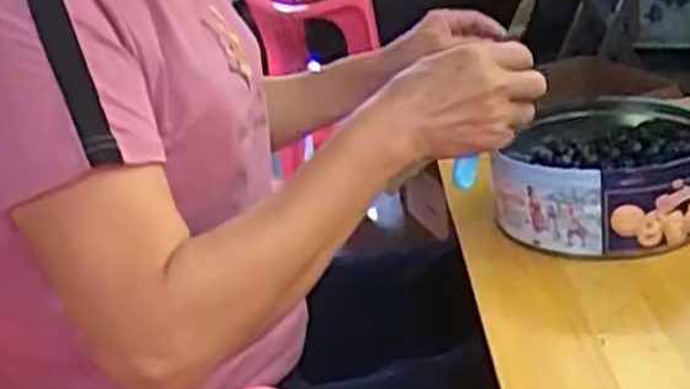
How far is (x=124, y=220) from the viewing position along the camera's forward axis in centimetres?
60.0

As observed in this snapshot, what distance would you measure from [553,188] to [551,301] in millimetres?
95

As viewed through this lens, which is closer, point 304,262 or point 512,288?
point 304,262

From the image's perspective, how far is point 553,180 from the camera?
0.785 m

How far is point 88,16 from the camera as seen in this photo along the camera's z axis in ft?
2.106

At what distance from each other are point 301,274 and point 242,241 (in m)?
0.046

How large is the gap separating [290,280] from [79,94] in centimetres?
18.8

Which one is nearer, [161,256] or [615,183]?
[161,256]

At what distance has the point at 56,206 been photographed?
2.006 feet

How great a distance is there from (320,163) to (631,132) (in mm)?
391

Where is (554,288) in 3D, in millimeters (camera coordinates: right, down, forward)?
(178, 79, 798)

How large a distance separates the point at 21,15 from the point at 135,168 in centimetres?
12.0

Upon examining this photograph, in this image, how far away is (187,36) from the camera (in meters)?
0.798

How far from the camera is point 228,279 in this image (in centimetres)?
59.4

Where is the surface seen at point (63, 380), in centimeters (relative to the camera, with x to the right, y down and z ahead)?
(-23.0, 15.2, 77.6)

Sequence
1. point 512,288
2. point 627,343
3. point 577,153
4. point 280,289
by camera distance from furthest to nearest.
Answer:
1. point 577,153
2. point 512,288
3. point 627,343
4. point 280,289

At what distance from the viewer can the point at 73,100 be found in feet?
2.036

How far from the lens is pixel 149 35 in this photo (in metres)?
0.747

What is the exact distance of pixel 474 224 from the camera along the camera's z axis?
87.9cm

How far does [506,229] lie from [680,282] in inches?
6.60

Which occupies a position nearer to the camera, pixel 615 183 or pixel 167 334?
pixel 167 334

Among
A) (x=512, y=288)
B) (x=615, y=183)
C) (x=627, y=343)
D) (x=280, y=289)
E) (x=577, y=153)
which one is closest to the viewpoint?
(x=280, y=289)

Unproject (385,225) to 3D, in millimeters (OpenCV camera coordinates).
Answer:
(129, 98, 2994)
